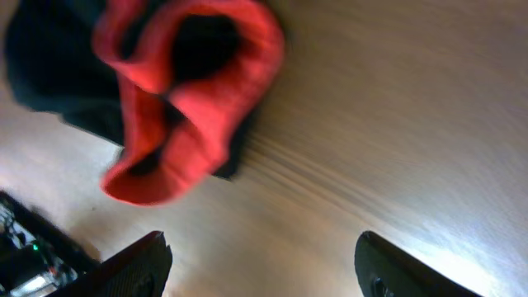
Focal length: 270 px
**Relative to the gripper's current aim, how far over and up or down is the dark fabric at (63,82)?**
Roughly 19.6 cm to the left and 2.2 cm up.

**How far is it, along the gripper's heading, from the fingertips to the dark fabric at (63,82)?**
19.0 cm or so.

